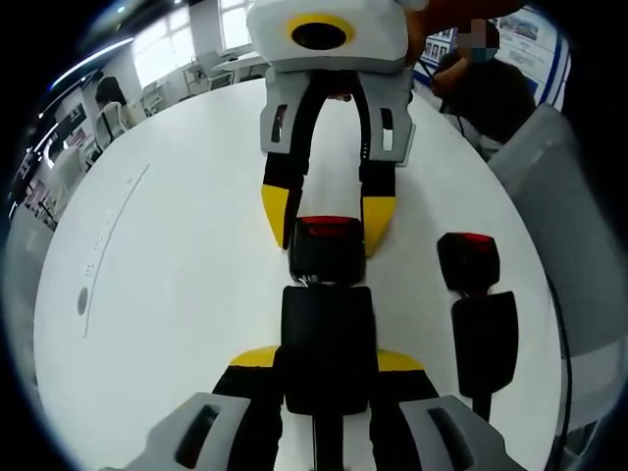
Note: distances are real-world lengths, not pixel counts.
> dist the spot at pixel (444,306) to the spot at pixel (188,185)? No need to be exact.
290mm.
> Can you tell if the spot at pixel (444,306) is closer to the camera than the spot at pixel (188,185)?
Yes.
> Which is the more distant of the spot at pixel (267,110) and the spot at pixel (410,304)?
The spot at pixel (410,304).
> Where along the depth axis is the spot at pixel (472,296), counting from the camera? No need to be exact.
118mm.
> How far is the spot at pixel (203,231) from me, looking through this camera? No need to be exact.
170mm.
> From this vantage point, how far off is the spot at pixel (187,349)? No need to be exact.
119mm.
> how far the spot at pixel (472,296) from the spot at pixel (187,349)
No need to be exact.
213mm.
